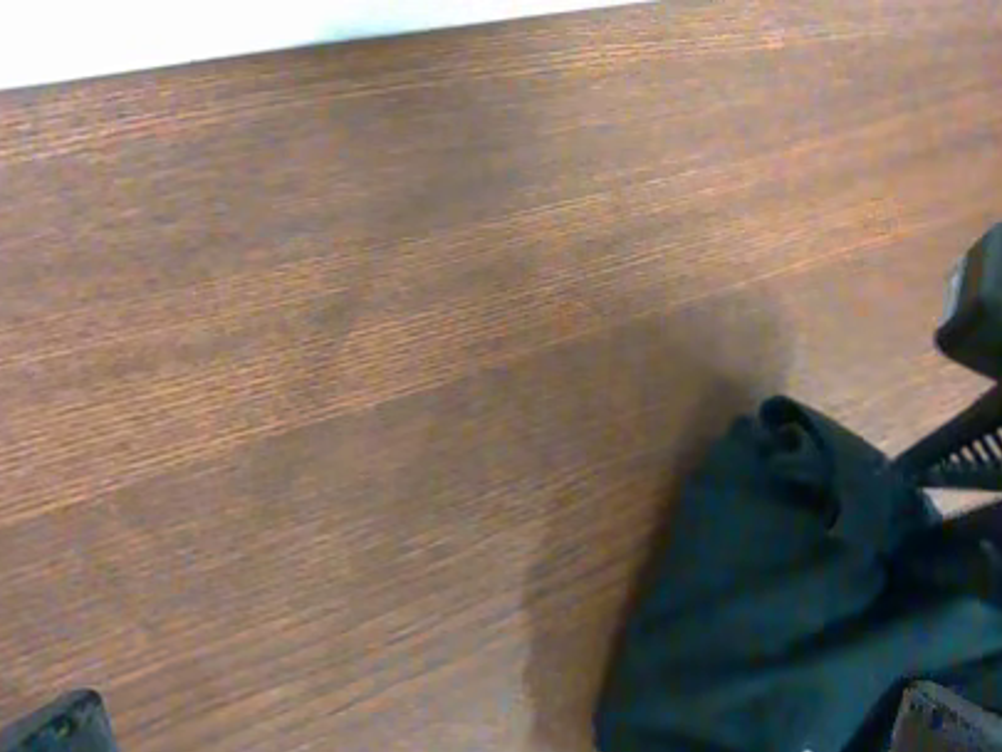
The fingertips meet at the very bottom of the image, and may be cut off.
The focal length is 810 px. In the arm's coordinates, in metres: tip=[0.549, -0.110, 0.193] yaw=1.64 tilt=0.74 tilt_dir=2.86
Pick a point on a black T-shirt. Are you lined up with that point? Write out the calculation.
Black T-shirt: pixel (780, 622)
Where the gripper would land if it went straight down: (332, 664)
Offset right in the picture ≈ 0.154 m
Offset up in the picture ≈ 0.016 m
Picture right, in the arm's axes = (cos(yaw), sin(yaw)) = (cos(1.64), sin(1.64)) = (-0.069, 0.998)
Picture up, in the arm's axes = (-sin(yaw), cos(yaw)) = (-0.998, -0.069)
Move = offset right * picture right + offset up * picture up = 0.154 * (-0.069, 0.998) + 0.016 * (-0.998, -0.069) = (-0.027, 0.153) m
Target = tip + move = (0.549, -0.110) + (-0.027, 0.153) = (0.522, 0.043) m
Distance to move = sqrt((-0.027)^2 + 0.153^2) = 0.155 m
Lined up (within 0.02 m)? 0.155 >= 0.02, so no
